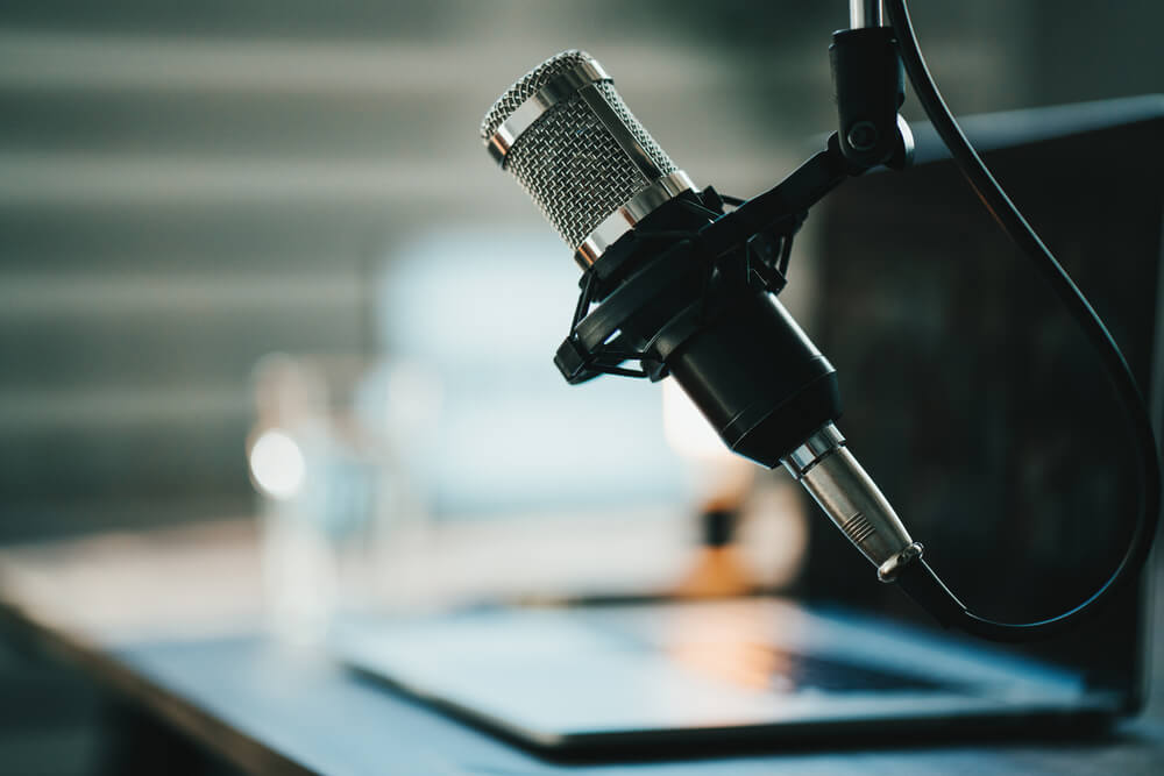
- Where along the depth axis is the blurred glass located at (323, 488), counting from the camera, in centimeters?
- ~120.2 cm.
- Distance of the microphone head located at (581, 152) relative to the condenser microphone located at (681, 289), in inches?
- ~2.6 in.
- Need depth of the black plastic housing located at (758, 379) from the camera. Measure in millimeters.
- ~592 mm.
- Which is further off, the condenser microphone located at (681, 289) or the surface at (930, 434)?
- The surface at (930, 434).
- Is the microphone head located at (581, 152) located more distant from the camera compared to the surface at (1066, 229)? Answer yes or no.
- No.
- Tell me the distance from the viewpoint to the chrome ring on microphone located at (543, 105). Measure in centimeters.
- ~62.8 cm.
